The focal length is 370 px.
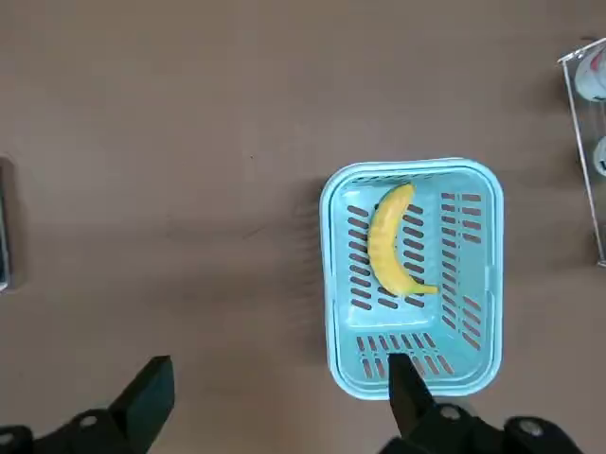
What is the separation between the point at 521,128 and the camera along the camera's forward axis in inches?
20.52

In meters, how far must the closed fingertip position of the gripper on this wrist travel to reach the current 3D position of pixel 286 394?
0.474

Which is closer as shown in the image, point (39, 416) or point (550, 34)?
point (550, 34)

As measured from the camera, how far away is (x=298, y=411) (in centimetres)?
58.4

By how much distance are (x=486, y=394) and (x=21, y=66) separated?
2.802ft

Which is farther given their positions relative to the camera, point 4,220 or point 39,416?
point 39,416

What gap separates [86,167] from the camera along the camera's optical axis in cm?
53.9

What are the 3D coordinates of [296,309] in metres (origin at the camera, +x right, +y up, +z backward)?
(-0.011, -0.125, -0.562)

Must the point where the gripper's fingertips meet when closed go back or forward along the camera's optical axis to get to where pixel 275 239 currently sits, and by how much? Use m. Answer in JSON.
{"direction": "forward", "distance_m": 0.393}

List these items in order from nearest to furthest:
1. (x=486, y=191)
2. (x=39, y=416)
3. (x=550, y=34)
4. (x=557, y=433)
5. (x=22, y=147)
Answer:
1. (x=557, y=433)
2. (x=486, y=191)
3. (x=550, y=34)
4. (x=22, y=147)
5. (x=39, y=416)

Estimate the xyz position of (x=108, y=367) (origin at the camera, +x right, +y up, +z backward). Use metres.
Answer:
(-0.312, -0.222, -0.579)

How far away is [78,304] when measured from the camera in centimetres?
56.7

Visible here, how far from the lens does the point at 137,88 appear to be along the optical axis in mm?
524

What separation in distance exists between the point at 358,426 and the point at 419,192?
383mm

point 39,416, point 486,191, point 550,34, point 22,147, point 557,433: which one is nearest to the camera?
point 557,433

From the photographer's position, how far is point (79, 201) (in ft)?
1.792

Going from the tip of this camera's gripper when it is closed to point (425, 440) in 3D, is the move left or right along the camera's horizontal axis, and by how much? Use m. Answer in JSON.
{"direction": "right", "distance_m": 0.037}

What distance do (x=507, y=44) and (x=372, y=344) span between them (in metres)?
0.467

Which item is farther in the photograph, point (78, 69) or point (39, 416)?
point (39, 416)

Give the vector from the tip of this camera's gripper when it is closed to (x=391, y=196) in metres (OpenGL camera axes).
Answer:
(0.132, 0.100, -0.362)

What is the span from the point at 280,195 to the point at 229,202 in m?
0.077

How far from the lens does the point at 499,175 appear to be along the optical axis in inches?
20.89

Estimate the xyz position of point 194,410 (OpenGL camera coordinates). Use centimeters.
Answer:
(-17.7, -29.4, -58.7)

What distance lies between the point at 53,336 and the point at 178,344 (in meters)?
0.199

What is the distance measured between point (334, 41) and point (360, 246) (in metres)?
0.295

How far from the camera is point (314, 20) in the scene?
50.8cm

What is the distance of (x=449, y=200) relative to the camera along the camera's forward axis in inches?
19.41
